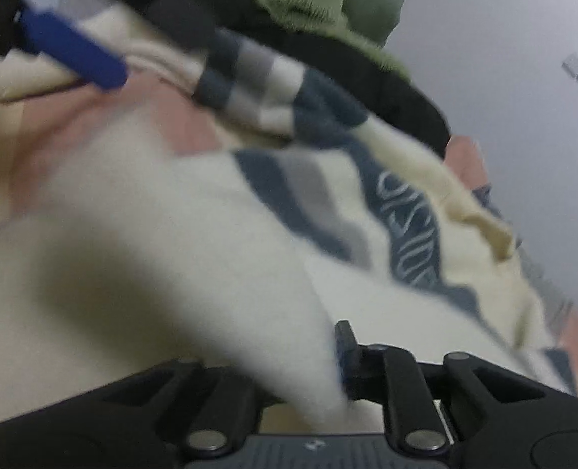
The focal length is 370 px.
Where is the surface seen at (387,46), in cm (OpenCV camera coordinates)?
(49.7, -98.4, 171.7)

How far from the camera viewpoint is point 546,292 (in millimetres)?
527

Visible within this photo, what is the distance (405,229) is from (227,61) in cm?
22.0

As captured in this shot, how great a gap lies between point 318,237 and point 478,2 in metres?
1.774

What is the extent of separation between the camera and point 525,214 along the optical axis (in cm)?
140.8

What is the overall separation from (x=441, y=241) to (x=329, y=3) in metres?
0.412

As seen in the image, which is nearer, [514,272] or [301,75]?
[301,75]

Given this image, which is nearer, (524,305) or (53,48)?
(53,48)

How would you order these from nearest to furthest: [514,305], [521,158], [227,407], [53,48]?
[227,407] → [53,48] → [514,305] → [521,158]

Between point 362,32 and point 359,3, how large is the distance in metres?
0.067

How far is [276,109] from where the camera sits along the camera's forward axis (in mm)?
329

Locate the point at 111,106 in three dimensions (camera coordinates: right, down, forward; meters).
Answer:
(-0.137, -0.098, 0.251)

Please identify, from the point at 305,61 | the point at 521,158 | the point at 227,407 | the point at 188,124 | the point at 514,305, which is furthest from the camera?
the point at 521,158

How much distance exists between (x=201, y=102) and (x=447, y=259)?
0.939 feet

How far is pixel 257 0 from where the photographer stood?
474 millimetres

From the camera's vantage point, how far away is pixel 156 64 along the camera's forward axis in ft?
1.010

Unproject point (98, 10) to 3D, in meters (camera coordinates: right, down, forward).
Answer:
(-0.239, -0.275, 0.355)

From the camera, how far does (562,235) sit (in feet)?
4.269

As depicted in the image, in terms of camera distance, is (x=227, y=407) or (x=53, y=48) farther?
(x=53, y=48)

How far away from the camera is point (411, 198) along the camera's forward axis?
1.043 ft

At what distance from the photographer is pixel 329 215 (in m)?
0.276

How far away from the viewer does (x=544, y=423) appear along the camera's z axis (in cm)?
5.2

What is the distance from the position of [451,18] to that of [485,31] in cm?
18.3
